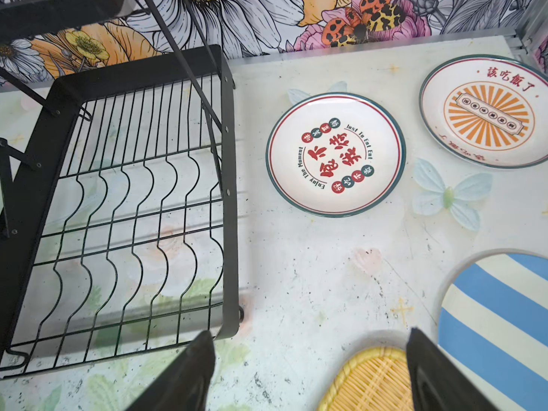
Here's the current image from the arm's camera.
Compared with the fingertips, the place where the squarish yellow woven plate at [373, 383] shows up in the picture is lower.
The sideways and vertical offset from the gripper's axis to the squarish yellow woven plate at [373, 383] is 6.5 cm right and 17.7 cm down.
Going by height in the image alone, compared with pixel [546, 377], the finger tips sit higher.
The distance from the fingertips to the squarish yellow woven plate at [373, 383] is 20.6 cm.
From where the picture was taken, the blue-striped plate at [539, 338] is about 26.7 cm away.
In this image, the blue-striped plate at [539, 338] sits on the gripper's right.
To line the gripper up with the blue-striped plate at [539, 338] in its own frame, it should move 24.8 cm right and 15.6 cm down.
